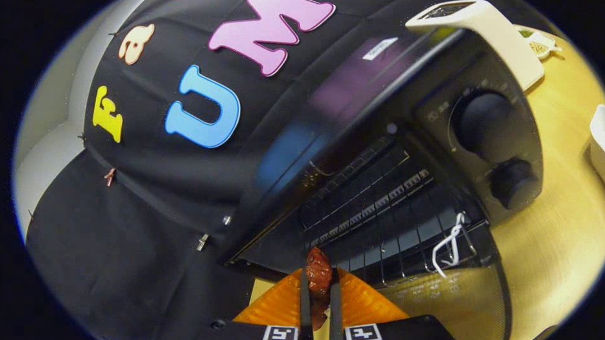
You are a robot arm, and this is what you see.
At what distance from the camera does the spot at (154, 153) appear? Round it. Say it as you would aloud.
eighty-two centimetres
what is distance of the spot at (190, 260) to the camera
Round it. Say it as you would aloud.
eighty-eight centimetres
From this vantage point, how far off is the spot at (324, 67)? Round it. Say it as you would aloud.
fifty-eight centimetres
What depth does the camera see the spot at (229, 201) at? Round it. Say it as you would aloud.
ninety-one centimetres
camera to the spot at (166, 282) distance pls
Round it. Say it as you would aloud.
seventy-six centimetres
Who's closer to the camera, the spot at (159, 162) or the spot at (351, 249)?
the spot at (351, 249)
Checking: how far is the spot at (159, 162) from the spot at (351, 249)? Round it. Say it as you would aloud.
ninety-four centimetres
